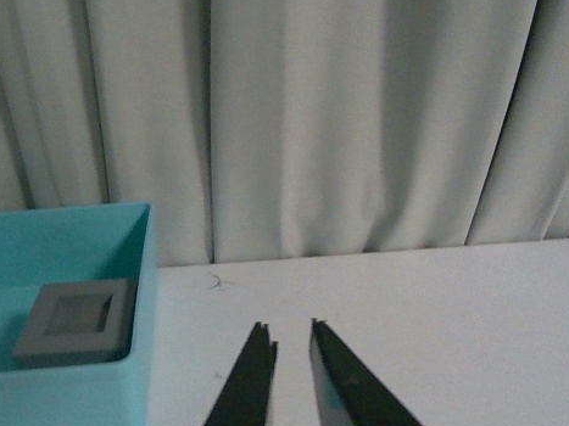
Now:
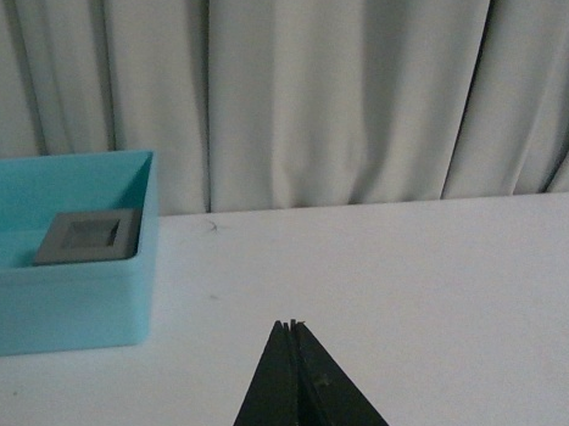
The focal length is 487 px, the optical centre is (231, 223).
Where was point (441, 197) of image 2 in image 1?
[466, 243]
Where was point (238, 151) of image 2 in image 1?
[243, 200]
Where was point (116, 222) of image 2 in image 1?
[109, 295]
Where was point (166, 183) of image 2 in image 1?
[165, 234]
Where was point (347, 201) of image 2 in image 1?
[363, 249]
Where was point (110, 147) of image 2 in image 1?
[102, 198]
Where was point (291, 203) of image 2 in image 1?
[302, 253]
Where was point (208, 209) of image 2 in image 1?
[212, 260]
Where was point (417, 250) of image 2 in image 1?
[443, 310]
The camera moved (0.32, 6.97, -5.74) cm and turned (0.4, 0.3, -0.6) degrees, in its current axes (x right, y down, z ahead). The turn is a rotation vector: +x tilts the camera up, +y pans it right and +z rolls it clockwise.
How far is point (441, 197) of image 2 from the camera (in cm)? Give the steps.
In image 1: (466, 243)
Lens distortion: small
Corrected for the turn = (466, 243) rotated by (-0.4, -0.3, 0.6) degrees = (463, 249)
Parallax in y = 249 - 197 = 52 px
Pixels from centre = 249 - 223 = 26 px
Depth = (focal length * move down - pixels from centre * move ahead) / parallax = (487 * 6.97 - 26 * (-5.74)) / 52 = (3394.39 - (-149.24)) / 52 = 3543.63 / 52 = 68.1 cm
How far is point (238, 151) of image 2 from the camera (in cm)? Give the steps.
In image 1: (243, 200)
Lens distortion: small
Corrected for the turn = (243, 200) rotated by (-0.4, -0.3, 0.6) degrees = (241, 204)
Parallax in y = 204 - 151 = 53 px
Pixels from centre = 204 - 223 = -19 px
Depth = (focal length * move down - pixels from centre * move ahead) / parallax = (487 * 6.97 - (-19) * (-5.74)) / 53 = (3394.39 - 109.06) / 53 = 3285.33 / 53 = 62.0 cm
